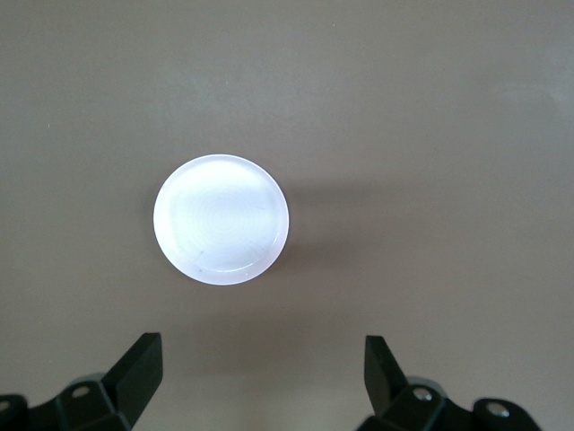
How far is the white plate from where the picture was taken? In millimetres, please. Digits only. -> 486
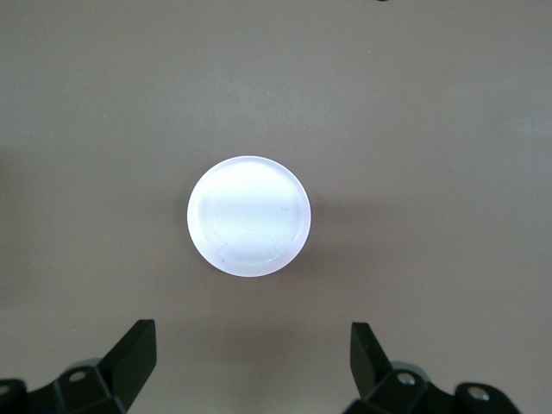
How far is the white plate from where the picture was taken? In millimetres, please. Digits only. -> 509
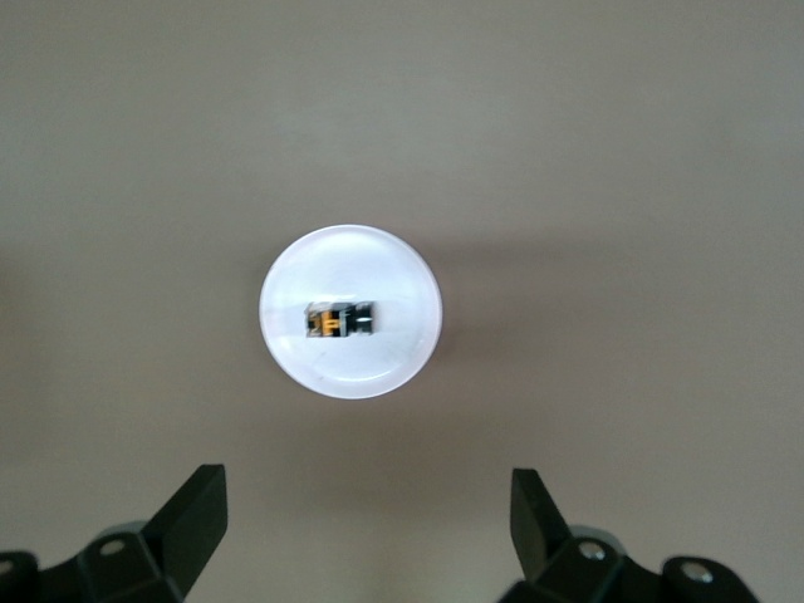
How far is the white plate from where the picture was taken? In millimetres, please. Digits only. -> 498
